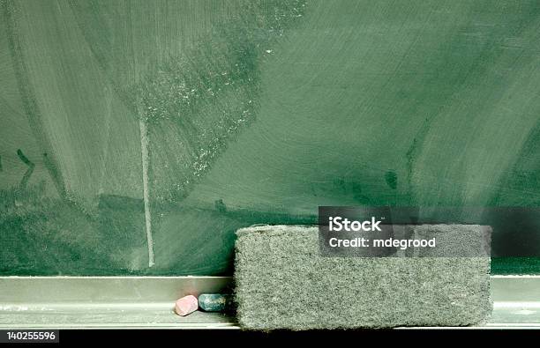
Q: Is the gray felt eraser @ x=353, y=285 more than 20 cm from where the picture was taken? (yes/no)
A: Yes.
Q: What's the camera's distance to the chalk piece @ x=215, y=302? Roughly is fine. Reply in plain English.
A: Along the camera's viewing axis, the chalk piece @ x=215, y=302 is 39 cm out.
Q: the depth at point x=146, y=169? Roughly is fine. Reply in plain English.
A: From the viewpoint of this photo, point x=146, y=169 is 39 cm away.
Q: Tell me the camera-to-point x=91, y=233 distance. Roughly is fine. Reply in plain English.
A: Measured from the camera, point x=91, y=233 is 39 cm away.
